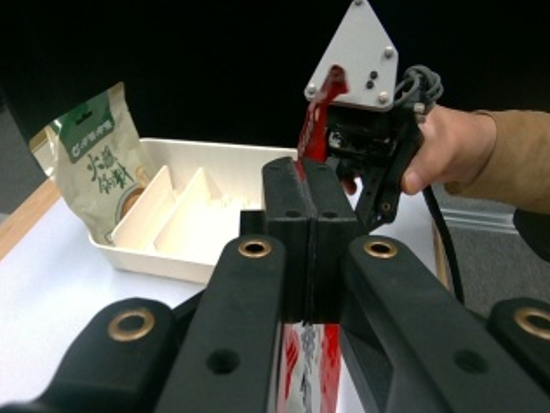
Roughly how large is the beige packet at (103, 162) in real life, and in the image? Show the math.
True size: about 12.2 cm
Edges: (71, 108), (130, 205)
Size in the image = sqrt((130 - 71)^2 + (205 - 108)^2) = 114 px
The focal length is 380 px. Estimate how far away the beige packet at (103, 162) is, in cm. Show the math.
Depth = focal length * true size / size in the image = 380 * 12.2 / 114 = 40.7 cm
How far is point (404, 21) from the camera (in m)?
0.643
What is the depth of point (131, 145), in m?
0.452
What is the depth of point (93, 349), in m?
0.055
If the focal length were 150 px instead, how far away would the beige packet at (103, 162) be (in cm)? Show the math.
Depth = focal length * true size / size in the image = 150 * 12.2 / 114 = 16.1 cm
